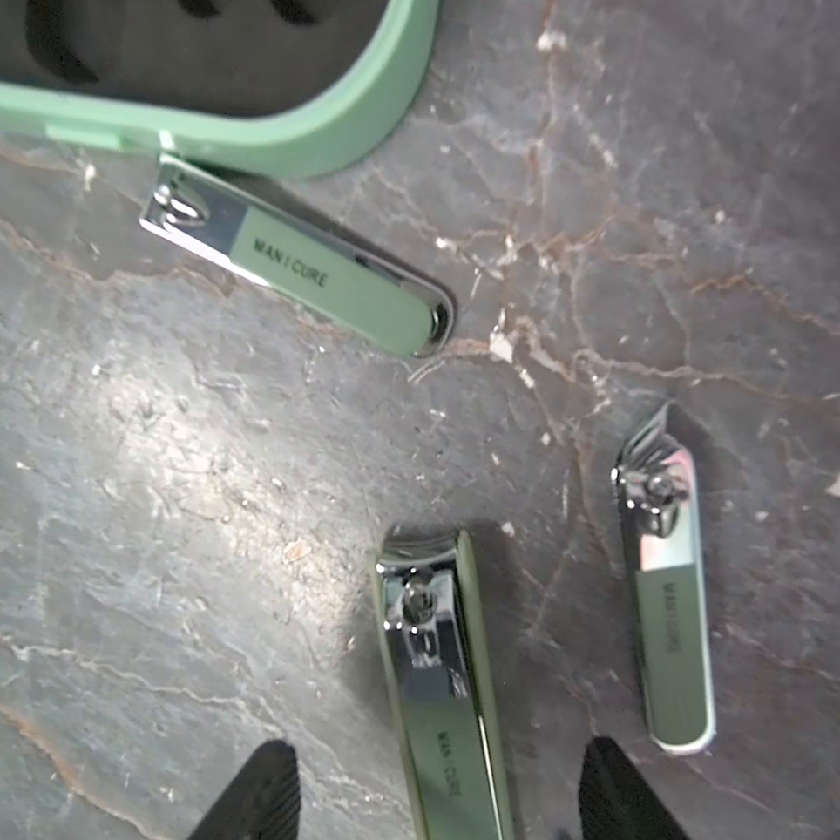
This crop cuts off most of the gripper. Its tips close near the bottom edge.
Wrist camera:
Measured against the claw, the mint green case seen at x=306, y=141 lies left.
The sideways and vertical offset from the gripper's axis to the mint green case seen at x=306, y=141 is 2 cm left and 9 cm up.
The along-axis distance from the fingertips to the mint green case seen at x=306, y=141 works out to 4 cm.
